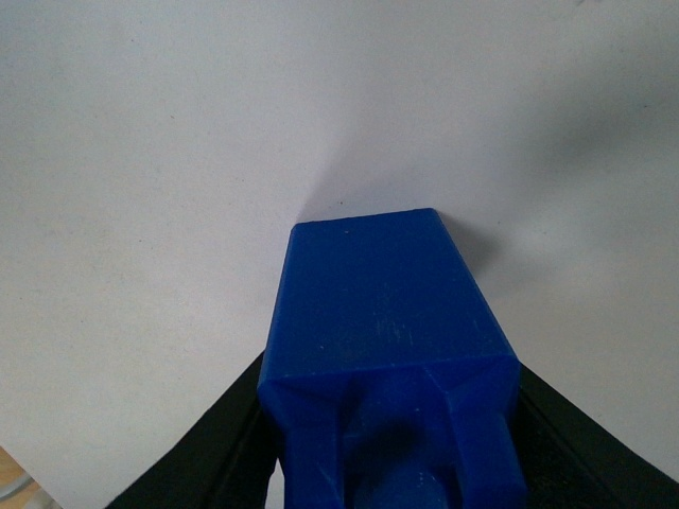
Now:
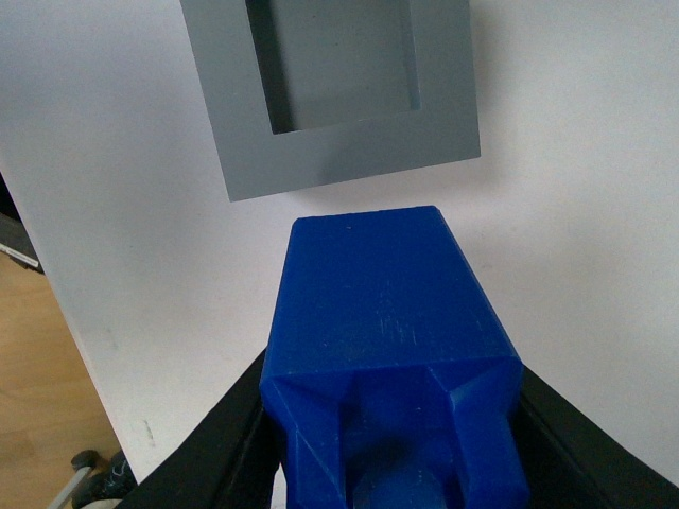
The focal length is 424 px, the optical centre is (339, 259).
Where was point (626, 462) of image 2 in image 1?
on the gripper
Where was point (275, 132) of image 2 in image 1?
out of view
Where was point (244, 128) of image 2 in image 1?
out of view
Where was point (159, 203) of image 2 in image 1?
out of view
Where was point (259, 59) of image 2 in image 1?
out of view
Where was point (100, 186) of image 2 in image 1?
out of view
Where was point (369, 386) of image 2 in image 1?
moved
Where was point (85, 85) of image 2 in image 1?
out of view
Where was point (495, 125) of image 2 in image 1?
out of view
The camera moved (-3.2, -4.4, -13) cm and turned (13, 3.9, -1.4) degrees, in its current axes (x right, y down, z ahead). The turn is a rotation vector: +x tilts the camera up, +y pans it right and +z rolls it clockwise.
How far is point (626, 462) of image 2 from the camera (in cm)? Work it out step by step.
Same point in image 1: it moves with the camera, so can't triangulate
Estimated depth ≈ 6.4 cm
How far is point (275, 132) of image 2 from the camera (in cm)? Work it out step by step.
Same point in image 1: out of view, so can't triangulate
Estimated depth ≈ 15.0 cm
